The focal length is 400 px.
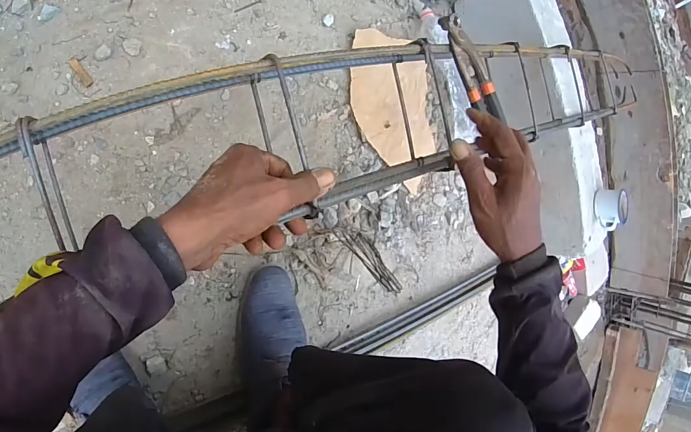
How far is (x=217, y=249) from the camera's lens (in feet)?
0.847

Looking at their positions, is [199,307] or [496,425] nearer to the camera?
[496,425]

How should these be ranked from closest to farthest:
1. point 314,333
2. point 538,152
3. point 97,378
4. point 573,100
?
point 97,378 < point 314,333 < point 573,100 < point 538,152

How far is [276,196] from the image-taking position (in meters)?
0.267

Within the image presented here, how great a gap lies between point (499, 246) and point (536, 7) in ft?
1.955

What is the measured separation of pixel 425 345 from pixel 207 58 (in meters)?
0.662

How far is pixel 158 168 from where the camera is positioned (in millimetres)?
499

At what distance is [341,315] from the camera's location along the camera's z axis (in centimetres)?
66.8

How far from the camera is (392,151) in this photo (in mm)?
717

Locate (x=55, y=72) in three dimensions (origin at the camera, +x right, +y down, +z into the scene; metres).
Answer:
(-0.381, -0.209, 0.412)

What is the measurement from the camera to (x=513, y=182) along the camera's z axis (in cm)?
33.5

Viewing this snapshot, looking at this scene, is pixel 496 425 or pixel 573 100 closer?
pixel 496 425

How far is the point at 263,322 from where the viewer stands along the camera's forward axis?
54.4 cm

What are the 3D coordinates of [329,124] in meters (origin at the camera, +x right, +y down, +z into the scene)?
(-0.024, -0.151, 0.651)

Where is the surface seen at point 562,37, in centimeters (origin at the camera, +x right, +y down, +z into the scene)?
(47.7, -38.1, 69.9)

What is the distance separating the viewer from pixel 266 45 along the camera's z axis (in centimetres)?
58.0

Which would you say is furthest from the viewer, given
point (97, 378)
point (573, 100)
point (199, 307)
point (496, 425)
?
point (573, 100)

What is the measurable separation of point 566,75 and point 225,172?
2.398ft

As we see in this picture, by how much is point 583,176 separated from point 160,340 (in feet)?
2.752

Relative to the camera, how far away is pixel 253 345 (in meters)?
0.528

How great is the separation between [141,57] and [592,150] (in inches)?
34.96

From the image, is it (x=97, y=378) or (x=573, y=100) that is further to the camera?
(x=573, y=100)

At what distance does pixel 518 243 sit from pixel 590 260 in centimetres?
98.5
